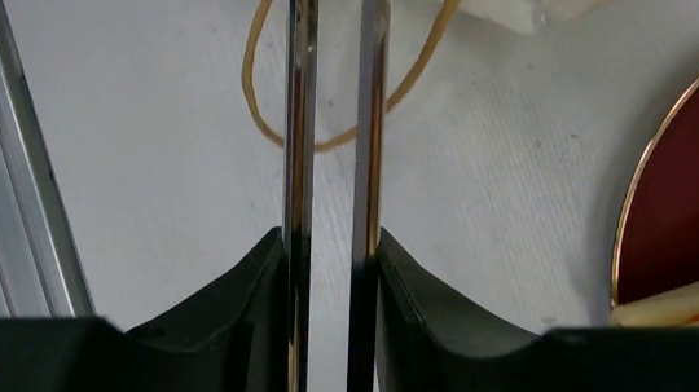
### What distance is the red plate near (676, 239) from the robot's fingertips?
20.8 centimeters

